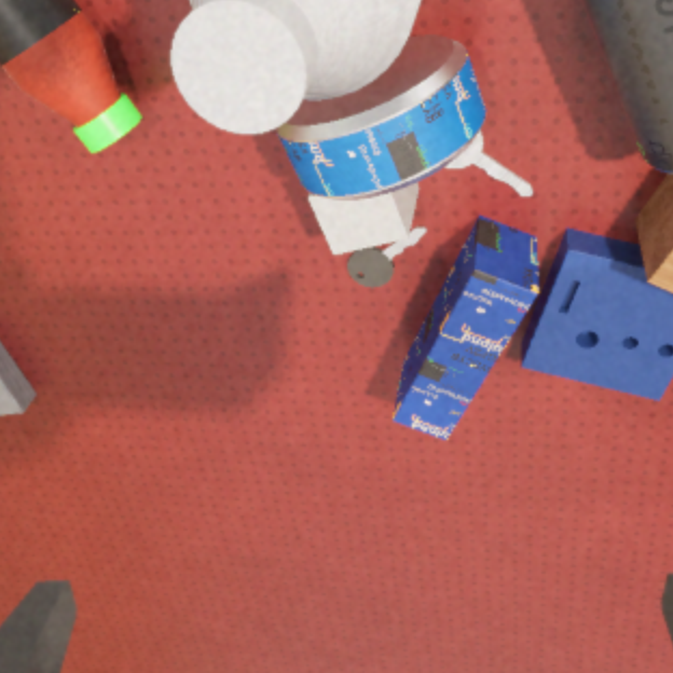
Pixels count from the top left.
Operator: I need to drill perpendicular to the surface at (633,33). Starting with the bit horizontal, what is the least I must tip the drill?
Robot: 50°
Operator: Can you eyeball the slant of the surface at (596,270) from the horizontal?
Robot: 1°
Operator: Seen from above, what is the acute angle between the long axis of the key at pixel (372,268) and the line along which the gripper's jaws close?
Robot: 60°
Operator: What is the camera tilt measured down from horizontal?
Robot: 49°
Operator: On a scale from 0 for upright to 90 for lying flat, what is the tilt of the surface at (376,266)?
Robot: 90°
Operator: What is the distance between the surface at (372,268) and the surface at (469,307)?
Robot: 3 inches
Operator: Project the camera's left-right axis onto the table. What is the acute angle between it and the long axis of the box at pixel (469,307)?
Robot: 72°
